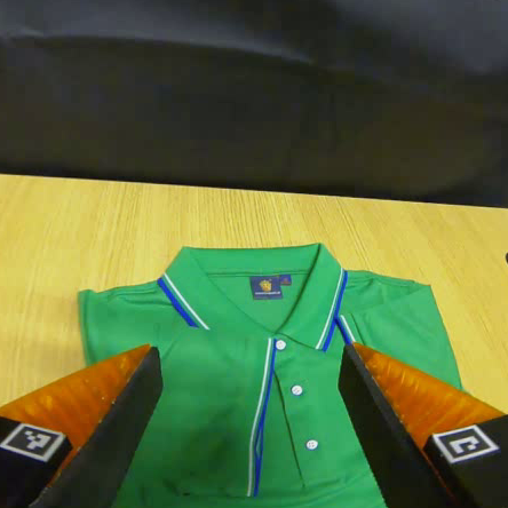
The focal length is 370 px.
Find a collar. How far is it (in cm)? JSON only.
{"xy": [189, 287], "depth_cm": 29.7}
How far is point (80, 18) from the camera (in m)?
0.25
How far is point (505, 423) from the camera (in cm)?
6.4
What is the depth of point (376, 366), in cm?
12.1
